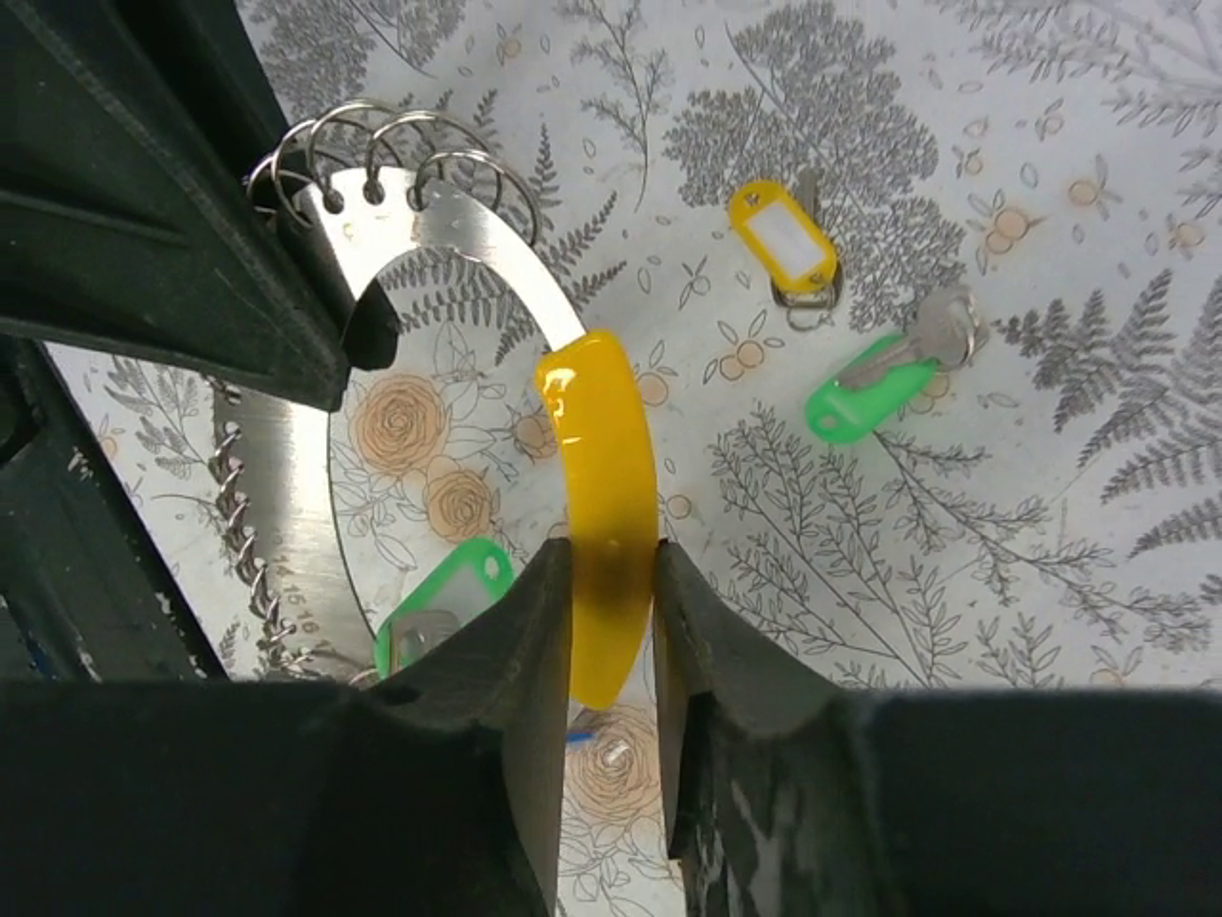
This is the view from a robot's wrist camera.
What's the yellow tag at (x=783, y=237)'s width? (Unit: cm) 2.2 cm.
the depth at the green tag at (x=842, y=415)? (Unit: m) 0.238 m.
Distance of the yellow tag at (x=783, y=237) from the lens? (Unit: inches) 10.2 in.
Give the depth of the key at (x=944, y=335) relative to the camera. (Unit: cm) 24.1 cm.
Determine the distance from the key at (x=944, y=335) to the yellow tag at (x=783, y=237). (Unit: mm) 63 mm.
